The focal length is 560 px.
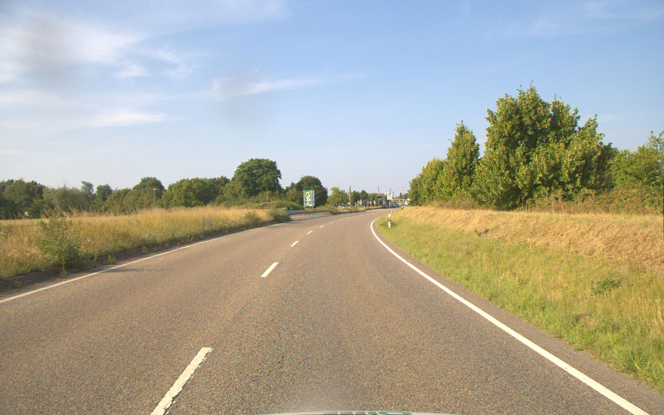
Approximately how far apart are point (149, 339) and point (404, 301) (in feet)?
14.0

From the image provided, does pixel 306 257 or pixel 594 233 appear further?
pixel 306 257

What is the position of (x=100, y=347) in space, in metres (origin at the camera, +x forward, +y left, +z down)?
(5.89, 2.50, 1.44)

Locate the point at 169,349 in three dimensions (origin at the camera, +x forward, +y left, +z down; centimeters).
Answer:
(577, 173, 143)

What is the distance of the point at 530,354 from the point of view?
19.1ft

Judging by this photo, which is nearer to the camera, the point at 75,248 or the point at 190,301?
the point at 190,301

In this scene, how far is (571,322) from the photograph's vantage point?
267 inches

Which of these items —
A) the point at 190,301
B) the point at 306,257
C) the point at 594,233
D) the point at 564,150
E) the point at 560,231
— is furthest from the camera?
the point at 564,150

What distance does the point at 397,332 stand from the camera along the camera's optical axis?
271 inches

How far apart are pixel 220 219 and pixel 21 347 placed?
2506 centimetres

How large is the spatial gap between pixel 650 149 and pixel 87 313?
35.8 meters

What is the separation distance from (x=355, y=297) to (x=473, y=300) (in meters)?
1.98

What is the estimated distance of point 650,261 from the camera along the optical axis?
27.7 ft

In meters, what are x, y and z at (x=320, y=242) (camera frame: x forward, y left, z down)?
(23.21, 0.69, 1.51)

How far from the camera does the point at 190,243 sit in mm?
21586

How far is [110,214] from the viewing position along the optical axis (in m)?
20.4

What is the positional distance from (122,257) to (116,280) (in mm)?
4379

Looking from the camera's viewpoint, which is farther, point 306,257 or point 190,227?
point 190,227

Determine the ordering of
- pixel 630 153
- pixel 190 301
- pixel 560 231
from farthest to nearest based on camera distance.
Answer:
pixel 630 153 → pixel 560 231 → pixel 190 301

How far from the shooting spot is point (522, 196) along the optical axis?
23.2m

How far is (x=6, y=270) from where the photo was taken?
10248 millimetres

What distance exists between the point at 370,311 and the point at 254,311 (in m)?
1.68

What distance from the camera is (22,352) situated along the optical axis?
18.5 ft
